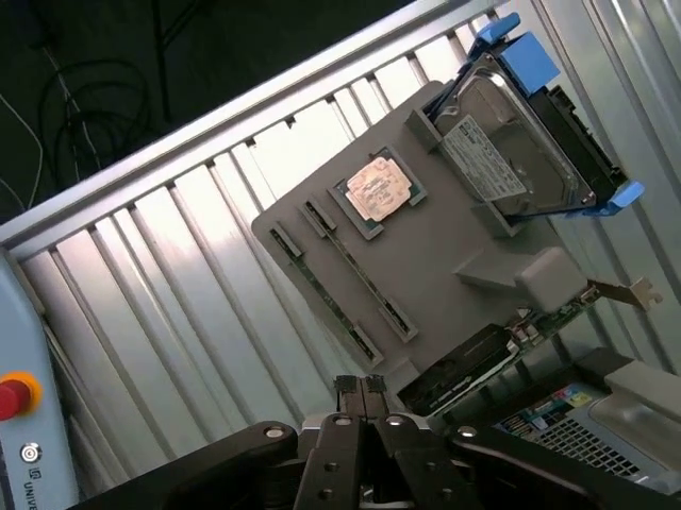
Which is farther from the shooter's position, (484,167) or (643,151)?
(643,151)

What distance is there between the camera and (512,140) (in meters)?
0.24

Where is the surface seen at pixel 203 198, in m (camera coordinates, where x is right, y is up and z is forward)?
(-0.120, 0.055, 0.370)

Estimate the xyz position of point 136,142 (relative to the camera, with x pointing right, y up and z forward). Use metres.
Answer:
(-0.570, 0.331, 1.170)

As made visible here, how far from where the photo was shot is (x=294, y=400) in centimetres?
37.7

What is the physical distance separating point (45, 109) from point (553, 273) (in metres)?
1.42

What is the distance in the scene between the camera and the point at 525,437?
32.8 cm

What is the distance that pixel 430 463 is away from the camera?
85mm

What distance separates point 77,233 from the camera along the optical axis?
369mm

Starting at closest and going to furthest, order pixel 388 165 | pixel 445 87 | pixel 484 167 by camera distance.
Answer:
1. pixel 484 167
2. pixel 445 87
3. pixel 388 165

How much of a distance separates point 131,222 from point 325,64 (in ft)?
0.72

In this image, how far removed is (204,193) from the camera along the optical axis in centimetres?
37.0

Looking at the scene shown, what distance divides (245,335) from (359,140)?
199 millimetres

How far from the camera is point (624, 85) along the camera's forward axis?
1.218 ft

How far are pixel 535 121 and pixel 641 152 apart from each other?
0.23 m

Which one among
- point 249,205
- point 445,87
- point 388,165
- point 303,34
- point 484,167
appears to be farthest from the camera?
point 303,34

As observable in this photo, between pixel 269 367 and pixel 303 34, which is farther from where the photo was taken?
pixel 303 34

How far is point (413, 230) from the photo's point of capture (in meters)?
0.36

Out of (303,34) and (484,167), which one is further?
(303,34)

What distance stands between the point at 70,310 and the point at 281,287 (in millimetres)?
190

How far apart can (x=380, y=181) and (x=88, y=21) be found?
4.144ft

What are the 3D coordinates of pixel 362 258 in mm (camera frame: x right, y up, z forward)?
(20, 1, 363)

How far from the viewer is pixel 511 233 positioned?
12.94 inches
